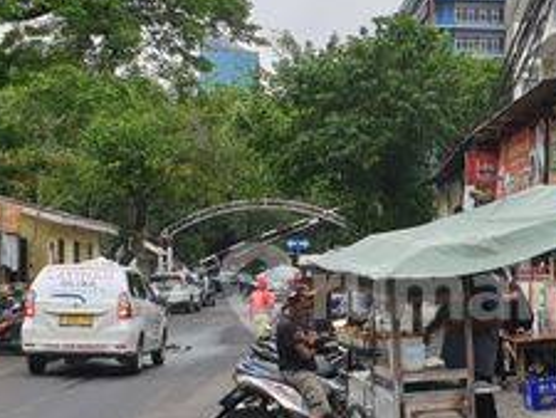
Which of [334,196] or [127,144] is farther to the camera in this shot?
[127,144]

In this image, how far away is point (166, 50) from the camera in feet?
93.1

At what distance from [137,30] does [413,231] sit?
1709cm

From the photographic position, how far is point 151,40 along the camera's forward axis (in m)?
28.0

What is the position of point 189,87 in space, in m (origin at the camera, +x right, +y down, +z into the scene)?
(-1.92, -2.67, 29.04)

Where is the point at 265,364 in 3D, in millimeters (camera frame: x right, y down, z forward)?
(-107, 1442, 11804)

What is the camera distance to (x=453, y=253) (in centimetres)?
842

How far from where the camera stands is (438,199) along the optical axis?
37327 millimetres

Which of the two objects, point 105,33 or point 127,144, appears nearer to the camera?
point 105,33

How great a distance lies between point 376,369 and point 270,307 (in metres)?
15.0

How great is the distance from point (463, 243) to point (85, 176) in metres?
41.6

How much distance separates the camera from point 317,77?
3384 centimetres

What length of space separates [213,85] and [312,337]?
47565mm

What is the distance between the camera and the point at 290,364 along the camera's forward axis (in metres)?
11.2

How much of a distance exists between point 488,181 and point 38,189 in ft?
102

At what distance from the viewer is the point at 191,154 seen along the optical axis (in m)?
47.8

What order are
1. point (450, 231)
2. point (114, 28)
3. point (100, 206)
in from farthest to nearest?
point (100, 206), point (114, 28), point (450, 231)

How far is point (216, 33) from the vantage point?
29047 millimetres

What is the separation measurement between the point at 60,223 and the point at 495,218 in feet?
135

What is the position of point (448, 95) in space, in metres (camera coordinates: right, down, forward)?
(4.51, -3.01, 33.52)

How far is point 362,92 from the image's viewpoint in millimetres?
33554

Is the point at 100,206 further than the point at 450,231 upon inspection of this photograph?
Yes

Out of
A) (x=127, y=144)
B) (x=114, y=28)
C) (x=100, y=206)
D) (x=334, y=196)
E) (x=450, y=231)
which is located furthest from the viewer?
(x=100, y=206)
